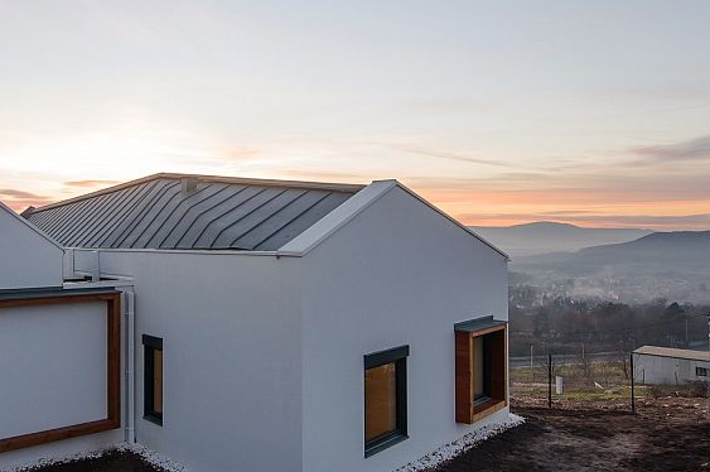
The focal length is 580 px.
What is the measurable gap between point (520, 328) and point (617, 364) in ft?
49.6

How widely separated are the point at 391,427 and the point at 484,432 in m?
3.20

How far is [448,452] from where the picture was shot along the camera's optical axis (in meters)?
11.1

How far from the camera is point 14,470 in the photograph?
8575 mm

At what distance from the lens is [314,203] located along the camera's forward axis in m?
10.2

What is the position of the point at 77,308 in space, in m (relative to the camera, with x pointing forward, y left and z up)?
(9.54, 4.99, -1.30)

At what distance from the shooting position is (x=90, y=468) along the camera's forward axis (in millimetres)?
9110

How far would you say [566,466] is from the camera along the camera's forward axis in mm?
11051

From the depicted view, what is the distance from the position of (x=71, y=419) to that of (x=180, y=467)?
2118 millimetres

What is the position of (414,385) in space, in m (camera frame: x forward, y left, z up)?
(10.40, -0.89, -2.62)

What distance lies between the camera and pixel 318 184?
10.9m

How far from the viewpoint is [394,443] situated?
32.0ft

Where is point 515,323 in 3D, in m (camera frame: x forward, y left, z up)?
(69.61, -17.10, -10.04)

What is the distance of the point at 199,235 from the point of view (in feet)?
33.1

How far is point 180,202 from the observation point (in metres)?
12.1

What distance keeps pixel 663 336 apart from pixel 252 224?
59.3 m

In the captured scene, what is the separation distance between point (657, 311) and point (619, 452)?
67.8m

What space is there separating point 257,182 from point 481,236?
4809 mm
